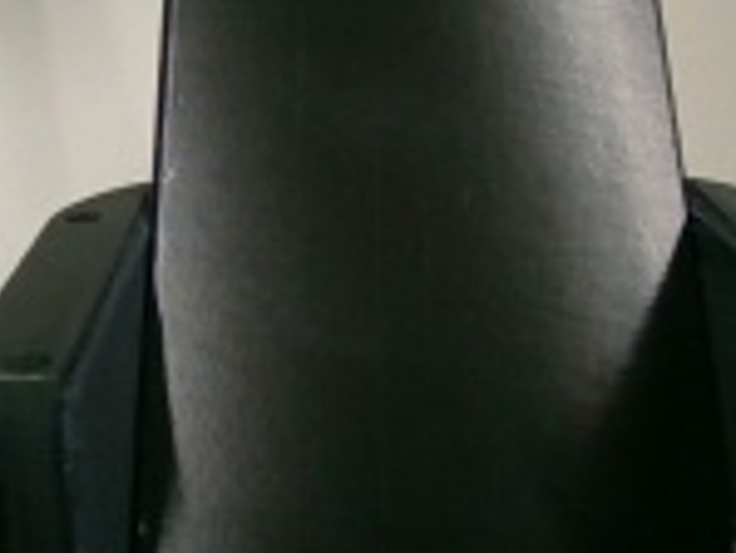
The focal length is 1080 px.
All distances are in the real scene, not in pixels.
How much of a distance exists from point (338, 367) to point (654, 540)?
28 millimetres

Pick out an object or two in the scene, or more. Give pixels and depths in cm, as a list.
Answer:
- box (407, 91): 9.3 cm

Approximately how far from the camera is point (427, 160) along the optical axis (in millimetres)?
92

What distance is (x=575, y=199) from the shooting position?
3.63 inches

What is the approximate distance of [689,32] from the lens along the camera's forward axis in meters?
0.26

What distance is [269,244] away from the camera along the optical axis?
0.292ft

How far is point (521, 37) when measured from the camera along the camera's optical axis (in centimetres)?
9.6

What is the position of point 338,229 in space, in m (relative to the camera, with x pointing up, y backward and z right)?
(0.004, -0.090, -0.003)

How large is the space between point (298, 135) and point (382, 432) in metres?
0.03

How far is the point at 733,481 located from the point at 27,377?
0.06m

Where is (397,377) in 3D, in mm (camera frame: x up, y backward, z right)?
(-8, -87, 2)

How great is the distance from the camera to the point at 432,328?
0.290 ft

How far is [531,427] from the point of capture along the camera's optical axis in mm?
87

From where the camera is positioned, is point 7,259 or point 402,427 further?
point 7,259

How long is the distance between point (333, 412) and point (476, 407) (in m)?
0.01

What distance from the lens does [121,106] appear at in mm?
240

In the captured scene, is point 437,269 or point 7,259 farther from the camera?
point 7,259
